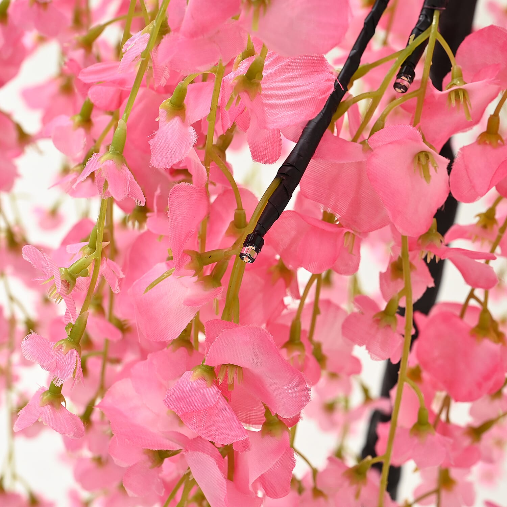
> Checking: how far is the metallic light connector located at [251, 247] from my camera right now?
approximately 317 mm
> Quick check: width of the metallic light connector located at [251, 247]?
approximately 6 mm
> Measured side to side, is the pink fabric petal located at [406, 180] larger than 10 mm?
yes
> Please work out how wide the green stem located at [209, 142] is.
approximately 2 mm
> Which is the bigger of the two objects in reality, the pink blossom flower located at [273, 100] or the metallic light connector located at [251, 247]?
the pink blossom flower
